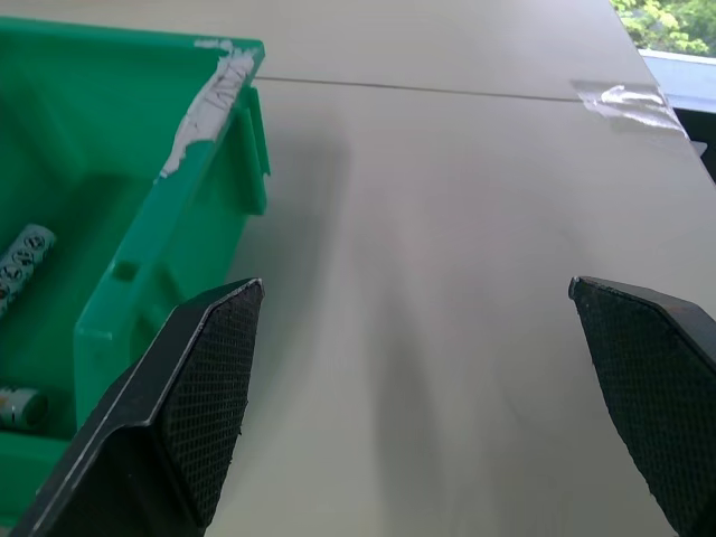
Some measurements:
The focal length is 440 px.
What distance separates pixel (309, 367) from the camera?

0.179 meters

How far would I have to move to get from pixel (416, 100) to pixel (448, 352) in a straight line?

0.193 meters

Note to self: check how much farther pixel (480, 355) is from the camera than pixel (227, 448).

0.110 meters

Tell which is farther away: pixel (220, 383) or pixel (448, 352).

Pixel (448, 352)

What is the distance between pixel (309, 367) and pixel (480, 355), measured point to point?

0.071 meters

